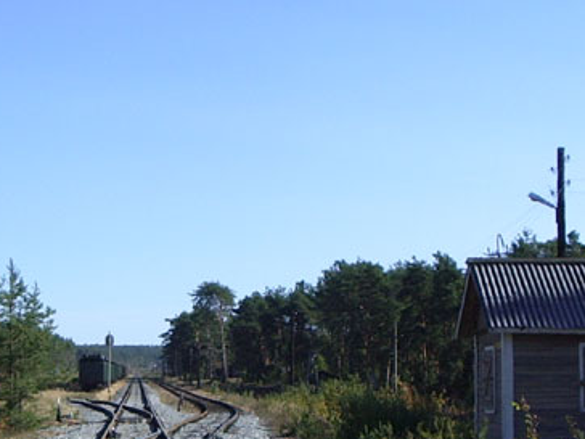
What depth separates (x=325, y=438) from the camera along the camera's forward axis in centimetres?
2421

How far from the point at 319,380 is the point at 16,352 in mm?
29782

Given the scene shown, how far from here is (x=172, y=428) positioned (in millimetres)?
29148

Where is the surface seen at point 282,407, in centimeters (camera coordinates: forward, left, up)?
(3878, 37, -671)

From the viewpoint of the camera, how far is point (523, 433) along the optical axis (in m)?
19.1

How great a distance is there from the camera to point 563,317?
19279 mm

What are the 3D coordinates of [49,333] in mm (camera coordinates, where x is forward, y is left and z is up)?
(31453, 7158, -3354)

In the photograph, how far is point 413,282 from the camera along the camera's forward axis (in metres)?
53.2

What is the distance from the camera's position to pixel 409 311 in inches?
2110

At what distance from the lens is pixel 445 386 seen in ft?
160

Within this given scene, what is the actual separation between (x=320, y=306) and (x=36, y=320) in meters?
34.9

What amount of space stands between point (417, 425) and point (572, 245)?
2979cm

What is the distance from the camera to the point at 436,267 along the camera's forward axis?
5178 cm

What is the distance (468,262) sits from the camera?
802 inches

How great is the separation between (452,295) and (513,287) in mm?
29549

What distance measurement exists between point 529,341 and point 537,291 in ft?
3.16

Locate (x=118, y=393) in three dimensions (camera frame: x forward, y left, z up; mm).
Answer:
(73234, 11870, -11864)
